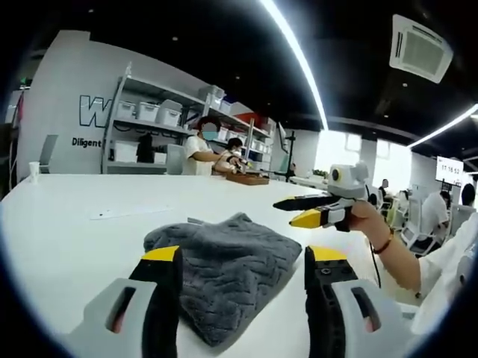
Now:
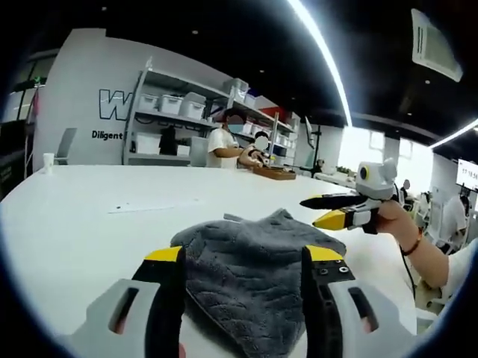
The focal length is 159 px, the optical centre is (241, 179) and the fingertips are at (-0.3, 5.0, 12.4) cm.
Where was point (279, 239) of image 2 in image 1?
[234, 238]
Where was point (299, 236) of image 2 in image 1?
[253, 235]
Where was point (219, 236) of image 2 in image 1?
[179, 235]
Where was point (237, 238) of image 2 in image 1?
[194, 236]
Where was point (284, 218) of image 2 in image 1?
[242, 221]
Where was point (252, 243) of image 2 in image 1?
[207, 240]
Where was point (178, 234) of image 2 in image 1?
[149, 234]
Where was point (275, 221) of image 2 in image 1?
[234, 223]
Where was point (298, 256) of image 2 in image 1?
[247, 251]
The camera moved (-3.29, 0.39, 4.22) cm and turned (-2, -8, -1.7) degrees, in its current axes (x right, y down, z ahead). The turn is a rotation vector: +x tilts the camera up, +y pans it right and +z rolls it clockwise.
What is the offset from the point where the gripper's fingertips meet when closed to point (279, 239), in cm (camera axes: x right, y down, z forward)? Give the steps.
Same point in image 1: (234, 238)
Lens distortion: too large to triangulate
Estimated depth ≈ 19.0 cm
Right of the camera ≈ 4.9 cm
Down from the camera ≈ 7.9 cm
Offset = (right, down, depth) − fingertips = (4.9, 7.9, 19.0) − (-0.3, 5.0, 12.4) = (5.2, 2.9, 6.6) cm
Between the fingers? no
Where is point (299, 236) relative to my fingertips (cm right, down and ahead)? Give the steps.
Same point in image 1: (253, 235)
Lens distortion: too large to triangulate
Estimated depth ≈ 22.1 cm
Right of the camera ≈ 8.8 cm
Down from the camera ≈ 8.8 cm
Offset = (right, down, depth) − fingertips = (8.8, 8.8, 22.1) − (-0.3, 5.0, 12.4) = (9.1, 3.8, 9.7) cm
Between the fingers? no
